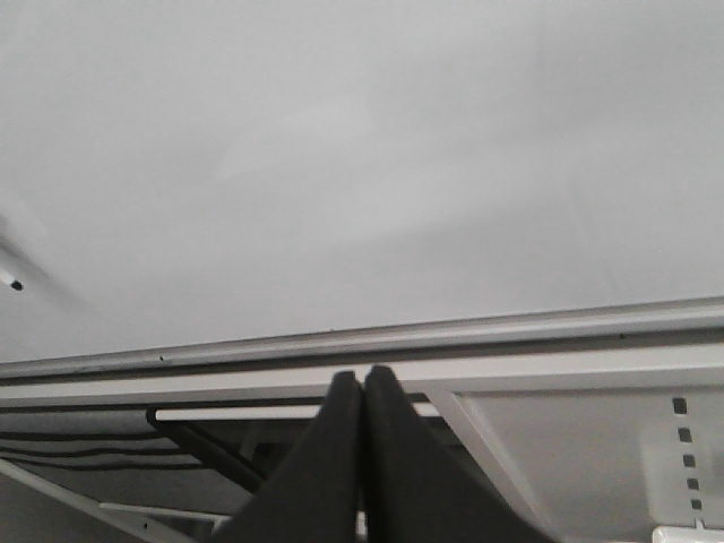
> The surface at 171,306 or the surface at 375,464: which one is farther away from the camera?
The surface at 171,306.
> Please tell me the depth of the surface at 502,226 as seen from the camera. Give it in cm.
24.6 cm.
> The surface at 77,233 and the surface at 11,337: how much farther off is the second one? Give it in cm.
13.4 cm.
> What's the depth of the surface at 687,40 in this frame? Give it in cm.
17.2 cm.
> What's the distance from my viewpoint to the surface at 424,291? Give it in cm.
29.3 cm.
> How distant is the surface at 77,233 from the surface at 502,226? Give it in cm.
23.5 cm.
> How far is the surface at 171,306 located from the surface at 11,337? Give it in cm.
18.7 cm.
